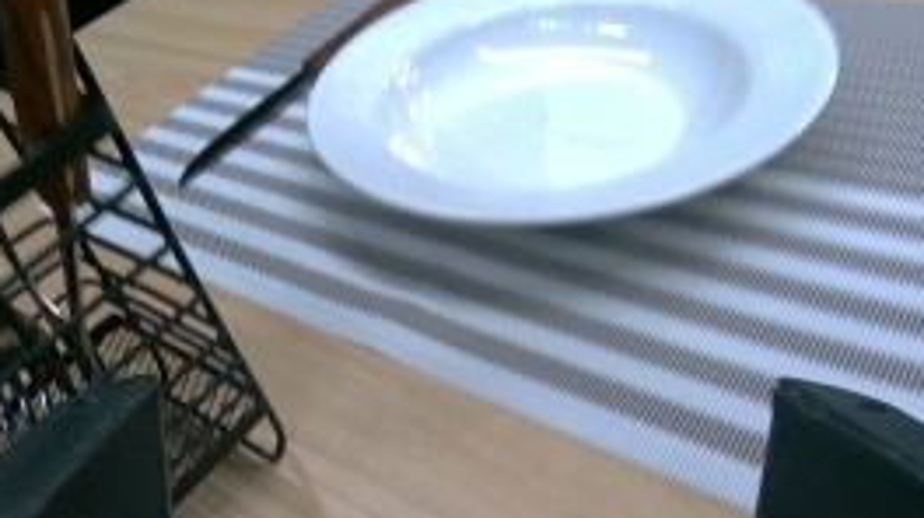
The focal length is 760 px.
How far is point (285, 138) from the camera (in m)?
0.386
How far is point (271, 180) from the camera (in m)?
0.362
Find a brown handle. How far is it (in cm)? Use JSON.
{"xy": [43, 12], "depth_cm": 13.5}
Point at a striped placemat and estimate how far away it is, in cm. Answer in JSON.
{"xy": [908, 267], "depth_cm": 24.7}
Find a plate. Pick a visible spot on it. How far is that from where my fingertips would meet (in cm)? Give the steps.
Where the fingertips would meet: at (454, 418), depth ≈ 11.2 cm
Plate: at (572, 89), depth ≈ 35.1 cm
Ahead = object depth - fingertip depth = 35.1 - 11.2 = 23.9 cm
Right of the fingertips ≈ 7.3 cm
Down from the fingertips ≈ -13.8 cm
Distance = √(ahead² + right² + down²) = √(23.9² + 7.3² + (-13.8)²) = 28.5 cm
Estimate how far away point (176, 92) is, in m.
0.449
